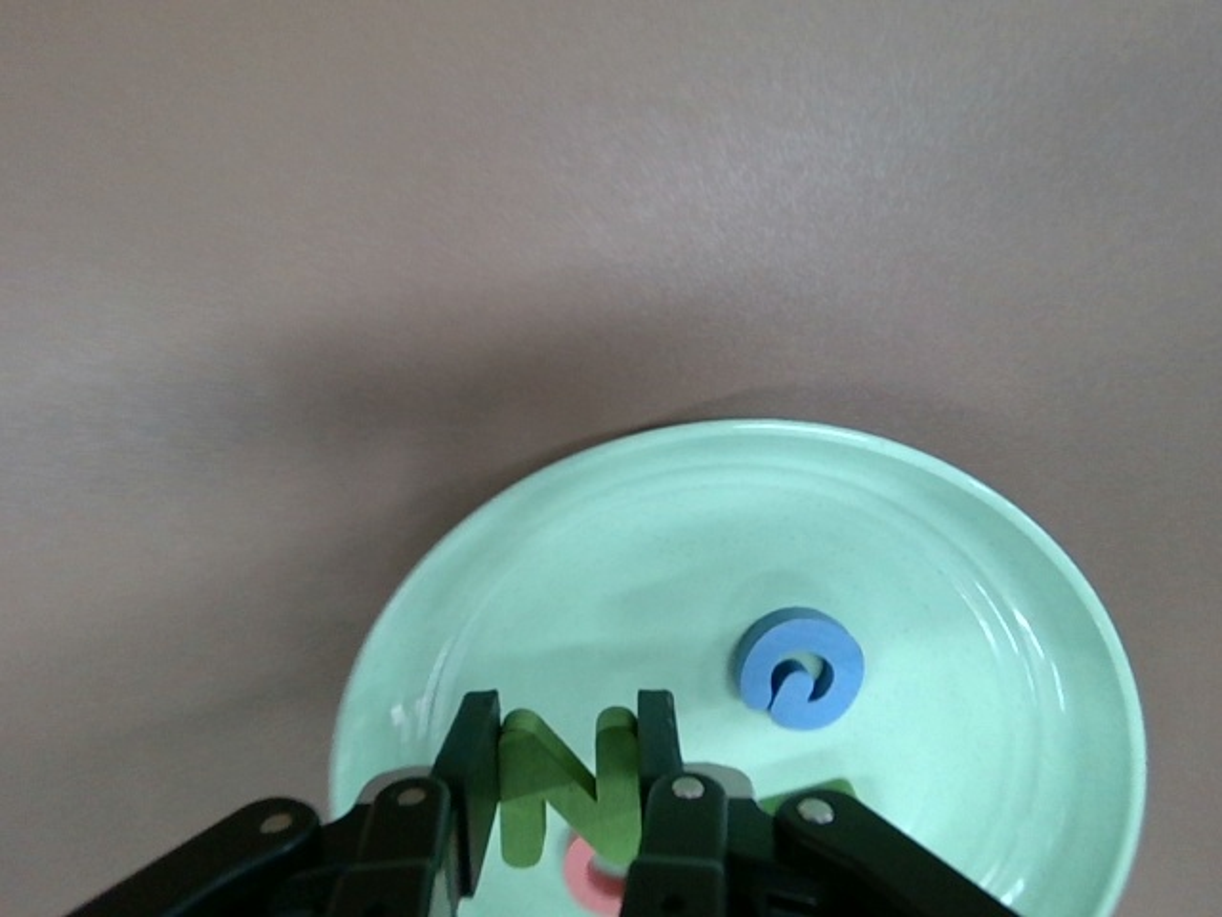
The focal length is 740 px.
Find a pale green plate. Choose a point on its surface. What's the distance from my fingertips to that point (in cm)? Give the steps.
Where the fingertips would meet: at (566, 730), depth ≈ 16.4 cm
Pale green plate: at (613, 577), depth ≈ 19.1 cm
Ahead = object depth − fingertip depth = 19.1 − 16.4 = 2.7 cm
Right of the fingertips ≈ 1.0 cm
Down from the fingertips ≈ -3.0 cm
Straight-line distance = √(ahead² + right² + down²) = √(2.7² + 1.0² + (-3.0)²) = 4.2 cm
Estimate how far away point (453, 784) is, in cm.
12.3
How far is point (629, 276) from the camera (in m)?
0.18
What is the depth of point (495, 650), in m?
0.19
